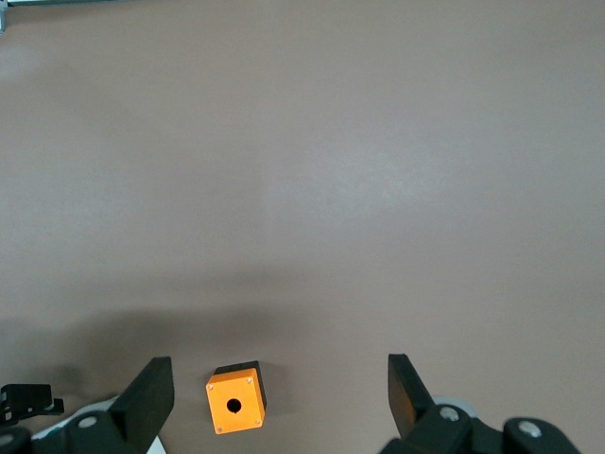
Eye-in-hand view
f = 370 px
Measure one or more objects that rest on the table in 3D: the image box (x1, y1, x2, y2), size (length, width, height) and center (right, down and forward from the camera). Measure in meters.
orange cube: [206, 361, 267, 434], [0.086, 0.082, 0.065], [-0.096, 0.259, 0.569] m

